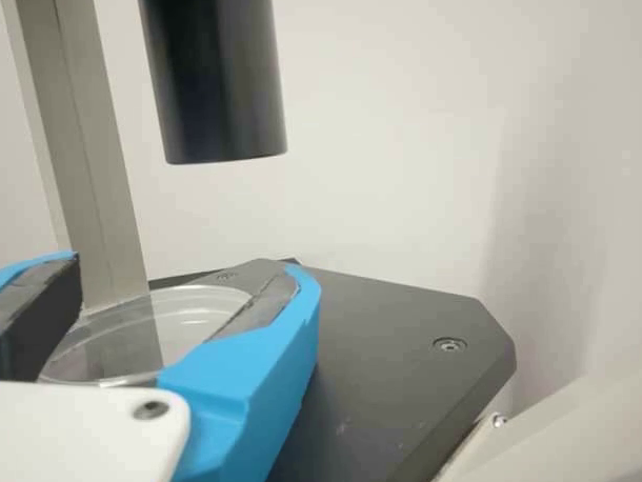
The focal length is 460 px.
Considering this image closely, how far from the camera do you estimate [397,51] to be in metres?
0.329

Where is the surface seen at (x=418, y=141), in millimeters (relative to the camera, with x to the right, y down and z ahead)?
(72, -73, 340)

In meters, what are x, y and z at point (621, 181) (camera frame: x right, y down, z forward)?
(0.149, -0.030, 0.233)

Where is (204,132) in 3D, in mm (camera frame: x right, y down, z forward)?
(-36, -34, 144)

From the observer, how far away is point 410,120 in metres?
0.339

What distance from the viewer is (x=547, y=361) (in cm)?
29.1

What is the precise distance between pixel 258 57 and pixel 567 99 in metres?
0.184

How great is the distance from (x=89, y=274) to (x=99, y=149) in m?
0.065

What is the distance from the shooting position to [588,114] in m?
0.241

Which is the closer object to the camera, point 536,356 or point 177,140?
point 177,140

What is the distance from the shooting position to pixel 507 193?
0.963 ft

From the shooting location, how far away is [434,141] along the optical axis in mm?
329

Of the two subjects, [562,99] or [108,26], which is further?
[108,26]

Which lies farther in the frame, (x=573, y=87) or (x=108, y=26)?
(x=108, y=26)

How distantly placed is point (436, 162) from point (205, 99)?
0.226 meters

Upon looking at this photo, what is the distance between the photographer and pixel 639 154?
22.4 centimetres

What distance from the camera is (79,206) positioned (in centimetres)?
23.4

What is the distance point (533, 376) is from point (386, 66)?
23.8cm

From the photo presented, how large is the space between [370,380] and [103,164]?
180 mm

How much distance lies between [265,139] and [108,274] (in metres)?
0.146

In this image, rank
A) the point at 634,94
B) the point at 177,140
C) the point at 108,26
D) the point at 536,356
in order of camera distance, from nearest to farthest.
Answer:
the point at 177,140, the point at 634,94, the point at 536,356, the point at 108,26

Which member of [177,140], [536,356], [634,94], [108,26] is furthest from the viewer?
[108,26]

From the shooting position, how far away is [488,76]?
11.11 inches
